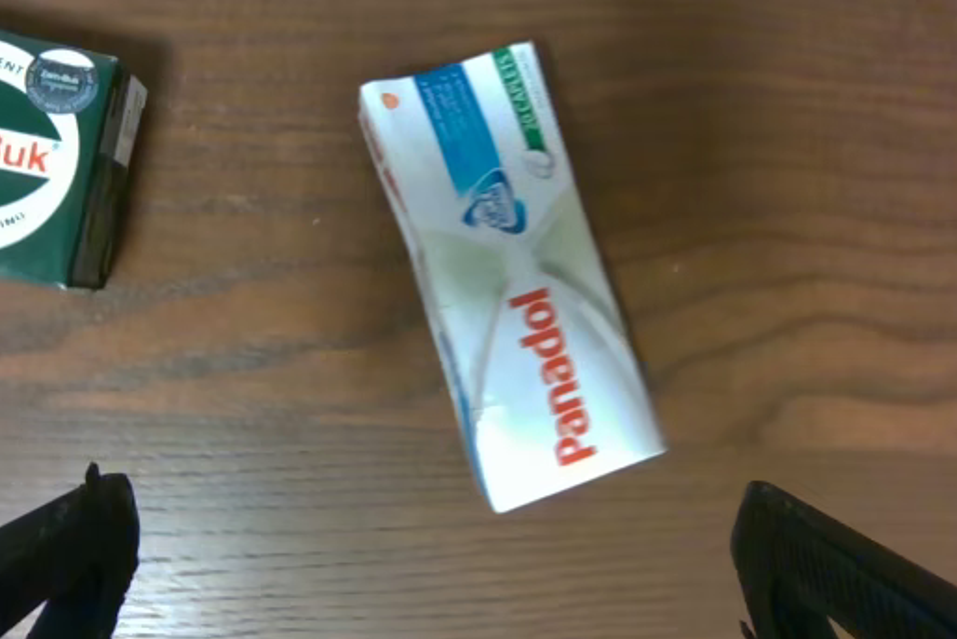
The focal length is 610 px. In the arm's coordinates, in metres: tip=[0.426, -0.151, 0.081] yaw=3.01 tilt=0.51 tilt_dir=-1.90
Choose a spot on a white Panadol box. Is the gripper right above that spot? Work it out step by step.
White Panadol box: pixel (458, 122)
Going straight down, the gripper lands at: (402, 440)
Gap right in the picture ≈ 0.013 m
Gap up in the picture ≈ 0.090 m
Picture right, in the arm's axes = (cos(yaw), sin(yaw)) = (cos(3.01), sin(3.01)) = (-0.991, 0.131)
Picture up, in the arm's axes = (-sin(yaw), cos(yaw)) = (-0.131, -0.991)
Move = gap right × picture right + gap up × picture up = 0.013 × (-0.991, 0.131) + 0.090 × (-0.131, -0.991) = (-0.025, -0.087) m
New position = tip + move = (0.426, -0.151) + (-0.025, -0.087) = (0.401, -0.238) m
Distance to move = √((-0.025)² + (-0.087)²) = 0.091 m
Lined up (within 0.02 m)? 0.091 ≥ 0.02, so no
